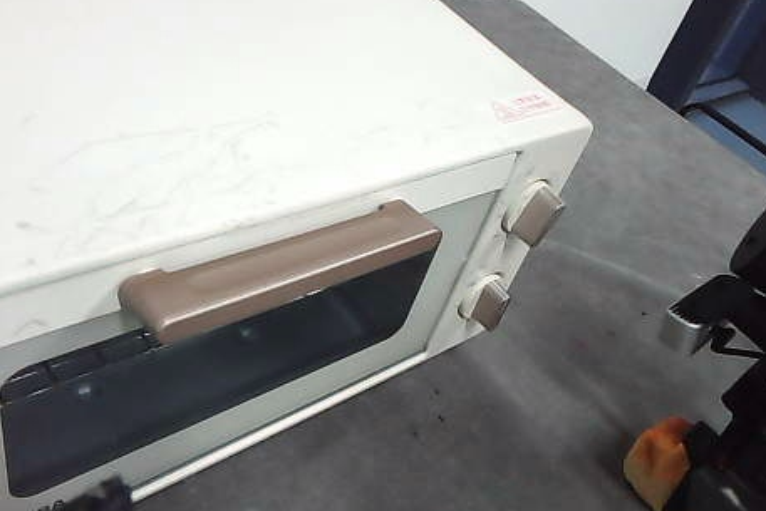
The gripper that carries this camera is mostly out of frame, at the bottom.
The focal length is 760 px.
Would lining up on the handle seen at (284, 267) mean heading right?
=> nope
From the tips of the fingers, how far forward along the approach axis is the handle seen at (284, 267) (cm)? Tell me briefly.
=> The handle seen at (284, 267) is 16.8 centimeters ahead.
